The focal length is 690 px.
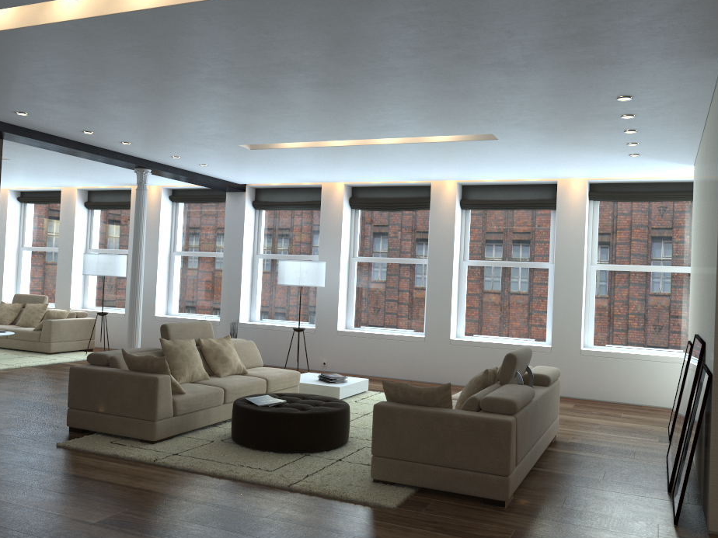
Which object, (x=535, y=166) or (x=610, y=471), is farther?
(x=535, y=166)

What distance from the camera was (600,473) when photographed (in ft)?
18.5

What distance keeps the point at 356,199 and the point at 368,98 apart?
211 inches

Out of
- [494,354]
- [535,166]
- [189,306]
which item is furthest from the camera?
[189,306]

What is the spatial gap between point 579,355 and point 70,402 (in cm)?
648

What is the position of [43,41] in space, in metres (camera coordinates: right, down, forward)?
(-2.13, -1.54, 4.64)

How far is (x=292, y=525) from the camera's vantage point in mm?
4122

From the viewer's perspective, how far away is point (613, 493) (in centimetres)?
509

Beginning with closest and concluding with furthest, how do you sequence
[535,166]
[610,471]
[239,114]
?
[610,471], [239,114], [535,166]

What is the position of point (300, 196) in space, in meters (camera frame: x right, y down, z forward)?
(-0.99, -1.23, 11.57)

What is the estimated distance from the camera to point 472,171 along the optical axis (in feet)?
30.2

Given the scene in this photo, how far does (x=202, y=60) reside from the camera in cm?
491

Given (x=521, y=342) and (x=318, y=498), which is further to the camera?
(x=521, y=342)

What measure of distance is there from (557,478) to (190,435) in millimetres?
3153

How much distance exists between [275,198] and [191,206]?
1823 mm

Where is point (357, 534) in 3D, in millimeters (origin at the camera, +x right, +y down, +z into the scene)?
(-7, 1546, 4022)

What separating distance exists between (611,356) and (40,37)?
7.74 meters

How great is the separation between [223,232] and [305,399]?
21.0ft

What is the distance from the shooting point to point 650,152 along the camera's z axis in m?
7.41

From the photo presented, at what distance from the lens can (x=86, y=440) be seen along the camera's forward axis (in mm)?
5826

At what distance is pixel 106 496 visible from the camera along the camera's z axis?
4.48 metres

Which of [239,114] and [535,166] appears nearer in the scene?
[239,114]

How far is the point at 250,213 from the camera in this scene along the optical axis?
38.8 feet
